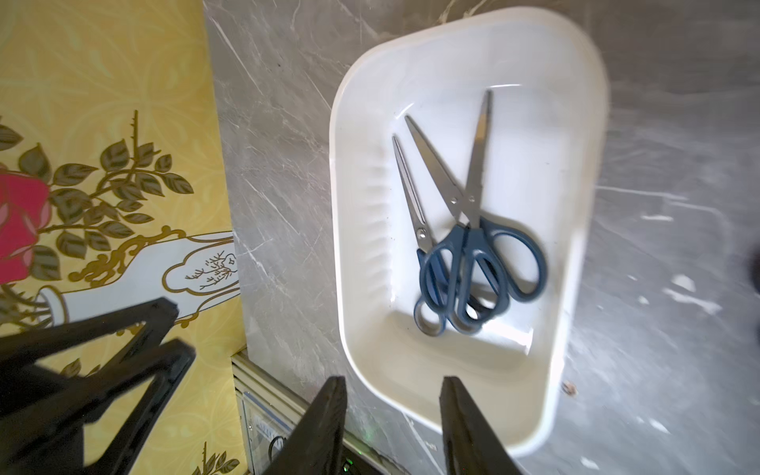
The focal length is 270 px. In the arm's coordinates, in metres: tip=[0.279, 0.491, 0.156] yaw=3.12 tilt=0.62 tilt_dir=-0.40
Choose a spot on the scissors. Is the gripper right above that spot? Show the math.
Scissors: pixel (471, 238)
Going straight down, the gripper lands at: (487, 270)
Error right in the image: about -0.012 m
Error up in the image: about 0.023 m
Image right, in the arm's axes = (cos(yaw), sin(yaw)) = (cos(3.12), sin(3.12)) = (-1.000, 0.022)
Image up, in the arm's axes = (-sin(yaw), cos(yaw)) = (-0.022, -1.000)
Move = error right * image right + error up * image up = -0.012 * (-1.000, 0.022) + 0.023 * (-0.022, -1.000) = (0.011, -0.023) m
New position = tip + move = (0.279, 0.491) + (0.011, -0.023) = (0.290, 0.468) m
Distance to move = sqrt(0.011^2 + (-0.023)^2) = 0.025 m
Lined up (within 0.02 m)? 0.025 >= 0.02, so no
